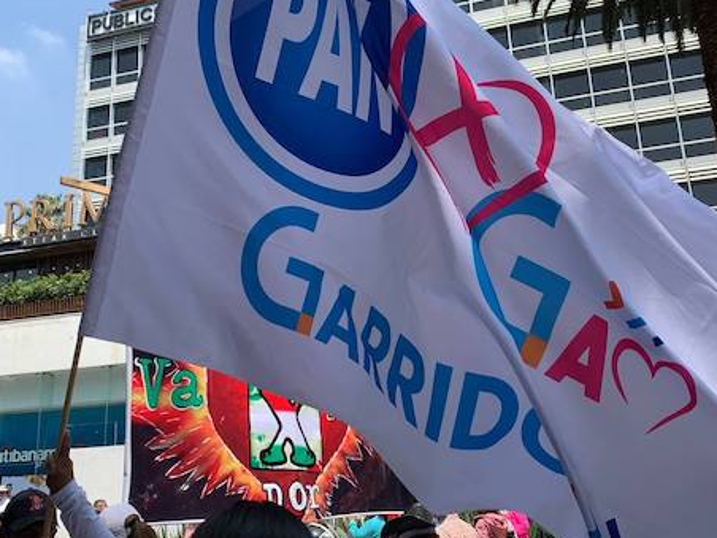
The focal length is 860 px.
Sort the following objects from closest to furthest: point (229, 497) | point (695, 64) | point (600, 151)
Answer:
point (600, 151) → point (229, 497) → point (695, 64)

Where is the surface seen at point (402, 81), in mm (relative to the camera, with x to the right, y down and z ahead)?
(163, -698, 3200)

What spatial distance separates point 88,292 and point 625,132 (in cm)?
3816

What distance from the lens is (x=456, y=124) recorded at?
10.4ft

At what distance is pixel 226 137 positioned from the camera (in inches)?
115

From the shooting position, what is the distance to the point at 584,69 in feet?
127

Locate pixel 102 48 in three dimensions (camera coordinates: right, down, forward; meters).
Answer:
(-15.45, -13.30, 51.82)

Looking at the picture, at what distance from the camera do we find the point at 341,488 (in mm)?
10458

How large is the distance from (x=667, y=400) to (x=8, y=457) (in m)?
24.0

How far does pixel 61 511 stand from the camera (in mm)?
2855

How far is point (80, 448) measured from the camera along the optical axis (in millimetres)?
22838

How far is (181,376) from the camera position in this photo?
9.48 meters

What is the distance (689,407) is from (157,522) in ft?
23.8

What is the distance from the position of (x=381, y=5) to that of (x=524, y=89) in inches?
26.3

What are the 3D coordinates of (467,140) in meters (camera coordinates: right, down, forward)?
(0.40, -0.48, 3.18)

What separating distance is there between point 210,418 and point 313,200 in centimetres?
709

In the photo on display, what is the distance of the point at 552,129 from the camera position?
11.2ft

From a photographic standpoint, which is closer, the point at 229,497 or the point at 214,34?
the point at 214,34

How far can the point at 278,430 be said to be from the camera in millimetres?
9993

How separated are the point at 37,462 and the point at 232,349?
22.7 metres

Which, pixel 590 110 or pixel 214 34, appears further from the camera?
pixel 590 110

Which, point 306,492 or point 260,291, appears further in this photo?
point 306,492

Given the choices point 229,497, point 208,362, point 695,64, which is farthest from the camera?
point 695,64
